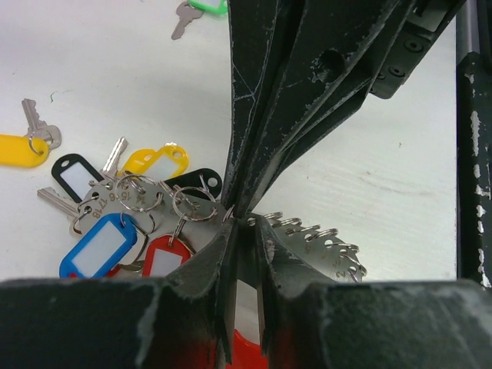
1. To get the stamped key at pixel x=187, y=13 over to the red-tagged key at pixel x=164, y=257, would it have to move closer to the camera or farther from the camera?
Closer.
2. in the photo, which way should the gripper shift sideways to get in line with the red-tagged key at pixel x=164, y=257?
Left.
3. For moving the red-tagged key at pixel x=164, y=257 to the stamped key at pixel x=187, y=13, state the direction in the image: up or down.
Up.
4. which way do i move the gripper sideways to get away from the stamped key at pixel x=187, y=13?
Right.
